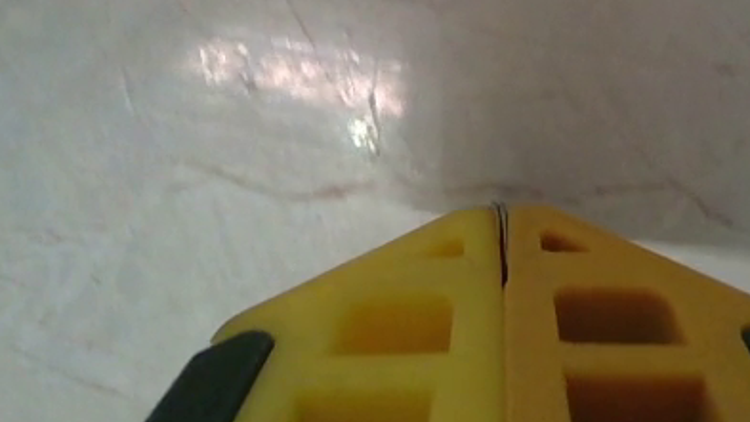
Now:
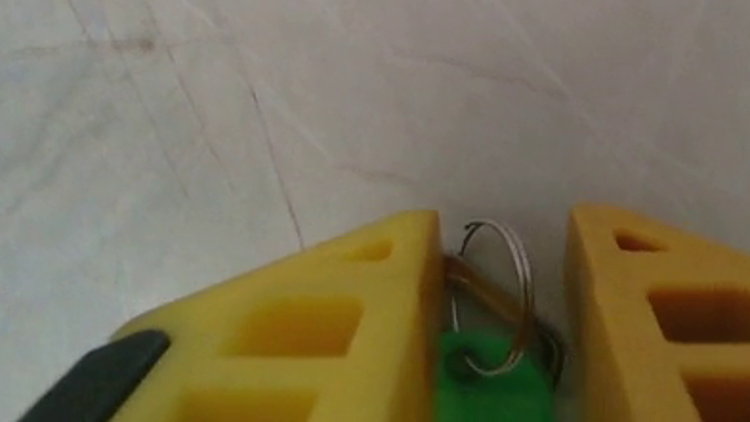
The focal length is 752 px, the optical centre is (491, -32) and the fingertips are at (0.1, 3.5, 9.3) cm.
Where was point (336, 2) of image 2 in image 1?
out of view
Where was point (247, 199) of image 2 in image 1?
[253, 16]
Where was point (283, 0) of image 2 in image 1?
out of view
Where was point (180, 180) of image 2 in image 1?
out of view
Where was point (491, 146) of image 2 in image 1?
out of view
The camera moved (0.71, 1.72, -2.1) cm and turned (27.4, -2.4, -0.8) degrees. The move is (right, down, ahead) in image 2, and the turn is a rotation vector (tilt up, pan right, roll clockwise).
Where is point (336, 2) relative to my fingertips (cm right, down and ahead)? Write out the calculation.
Match in image 1: out of view, so can't triangulate
Estimated depth ≈ 10.6 cm
Right of the camera = (x − centre x) × depth / focal length = (336 − 491) × 10.6 / 752 = -2.2 cm
Down from the camera = (y − centre y) × depth / focal length = (2 − (-32)) × 10.6 / 752 = 0.5 cm
Offset = (right, down, depth) − fingertips = (-2.2, 0.5, 10.6) − (0.1, 3.5, 9.3) = (-2.3, -3.0, 1.3) cm
Between the fingers? no
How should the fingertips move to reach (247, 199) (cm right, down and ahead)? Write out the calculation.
Match in image 1: (253, 16)
Lens distortion: small
With the camera's turn undone = (253, 16) rotated by (-27.4, 2.4, 0.8) degrees = (249, 413)
Shift in y = 413 − 199 = 214 px
Pixels from centre = 413 − (-32) = 445 px
Depth = (focal length × move down − pixels from centre × move ahead) / shift = (752 × 1.72 − 445 × (-2.1)) / 214 = (1293.44 − (-934.5)) / 214 = 2227.94 / 214 = 10.4 cm
Right of the camera = (x − centre x) × depth / focal length = (247 − 491) × 10.4 / 752 = -3.4 cm
Down from the camera = (y − centre y) × depth / focal length = (199 − (-32)) × 10.4 / 752 = 3.2 cm
Offset = (right, down, depth) − fingertips = (-3.4, 3.2, 10.4) − (0.1, 3.5, 9.3) = (-3.5, -0.3, 1.1) cm
Between the fingers? maybe
